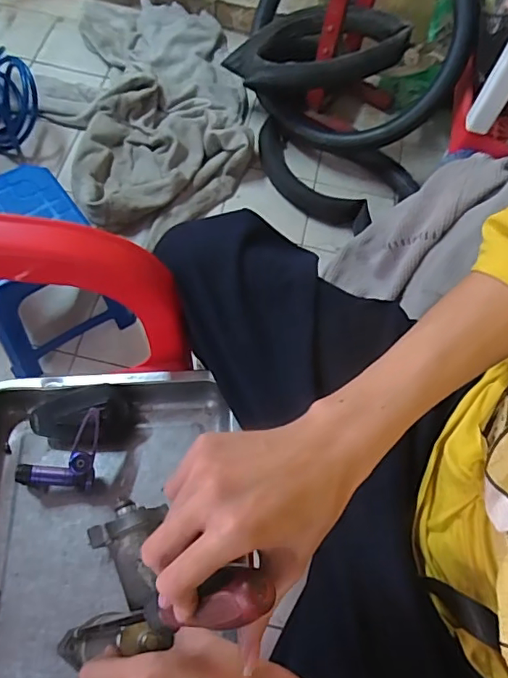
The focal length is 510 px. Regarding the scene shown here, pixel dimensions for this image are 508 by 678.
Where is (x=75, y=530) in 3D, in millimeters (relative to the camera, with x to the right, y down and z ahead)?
(-185, 199, 507)

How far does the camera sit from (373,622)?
41.7 cm

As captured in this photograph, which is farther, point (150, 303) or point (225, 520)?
point (150, 303)

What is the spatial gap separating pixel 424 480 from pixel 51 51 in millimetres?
1532

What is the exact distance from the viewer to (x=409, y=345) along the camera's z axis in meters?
0.341

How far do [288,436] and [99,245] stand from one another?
0.877ft

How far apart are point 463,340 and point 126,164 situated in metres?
1.114

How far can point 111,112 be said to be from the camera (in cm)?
132.1

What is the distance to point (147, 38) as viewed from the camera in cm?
151.3

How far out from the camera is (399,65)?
4.139 feet

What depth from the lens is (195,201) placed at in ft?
4.080

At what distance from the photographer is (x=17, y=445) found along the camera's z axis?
54.9 cm

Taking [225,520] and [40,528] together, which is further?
[40,528]

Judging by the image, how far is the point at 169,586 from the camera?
24.4 cm

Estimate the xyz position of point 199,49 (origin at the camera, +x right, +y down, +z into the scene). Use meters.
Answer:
(-0.156, -0.804, 1.514)

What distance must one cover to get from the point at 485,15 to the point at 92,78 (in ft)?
3.148

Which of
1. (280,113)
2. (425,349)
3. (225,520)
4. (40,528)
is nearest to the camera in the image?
(225,520)

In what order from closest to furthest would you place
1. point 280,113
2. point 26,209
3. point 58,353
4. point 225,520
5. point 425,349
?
point 225,520 → point 425,349 → point 26,209 → point 58,353 → point 280,113

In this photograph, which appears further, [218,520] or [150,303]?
[150,303]

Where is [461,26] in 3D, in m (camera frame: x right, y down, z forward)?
(0.426, -0.640, 1.148)

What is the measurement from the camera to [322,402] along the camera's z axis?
1.075 ft

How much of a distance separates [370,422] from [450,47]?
1131mm

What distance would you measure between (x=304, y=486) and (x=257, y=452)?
1.29 inches
